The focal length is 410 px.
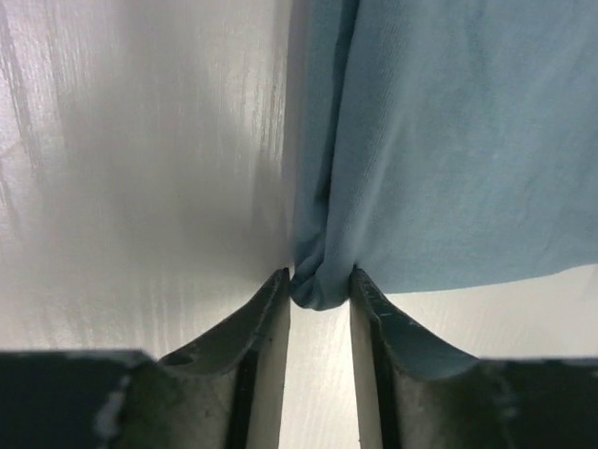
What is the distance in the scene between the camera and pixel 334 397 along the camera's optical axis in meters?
0.197

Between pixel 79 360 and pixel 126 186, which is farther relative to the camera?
pixel 126 186

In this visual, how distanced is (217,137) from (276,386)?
68 millimetres

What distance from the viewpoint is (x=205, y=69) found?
4.23 inches

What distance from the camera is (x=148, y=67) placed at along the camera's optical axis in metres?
0.102

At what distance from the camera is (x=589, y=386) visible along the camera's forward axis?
31mm

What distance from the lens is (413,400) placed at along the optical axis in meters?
0.046

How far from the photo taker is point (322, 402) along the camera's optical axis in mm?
195

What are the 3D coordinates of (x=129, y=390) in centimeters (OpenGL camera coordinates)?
(-1.4, -1.3, -3.4)

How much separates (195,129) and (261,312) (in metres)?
0.052

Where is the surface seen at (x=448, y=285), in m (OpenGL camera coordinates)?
(0.068, -0.028, -0.182)

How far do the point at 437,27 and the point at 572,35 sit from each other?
2.38 inches

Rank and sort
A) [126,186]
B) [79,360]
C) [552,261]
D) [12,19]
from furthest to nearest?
[552,261]
[126,186]
[12,19]
[79,360]

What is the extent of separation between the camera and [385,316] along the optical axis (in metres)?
0.095

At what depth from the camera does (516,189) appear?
165 millimetres

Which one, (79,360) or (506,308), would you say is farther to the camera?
(506,308)

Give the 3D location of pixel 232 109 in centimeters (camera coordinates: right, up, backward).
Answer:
(-1.8, 3.2, -11.5)

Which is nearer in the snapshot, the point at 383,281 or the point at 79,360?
the point at 79,360

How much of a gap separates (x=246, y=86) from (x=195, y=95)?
1.4 cm

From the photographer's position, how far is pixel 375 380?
0.074 m

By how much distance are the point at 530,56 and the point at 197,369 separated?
14.1cm

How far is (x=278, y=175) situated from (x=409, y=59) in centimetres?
5.1

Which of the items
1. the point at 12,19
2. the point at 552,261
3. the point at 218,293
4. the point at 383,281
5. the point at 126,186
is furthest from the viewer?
the point at 552,261
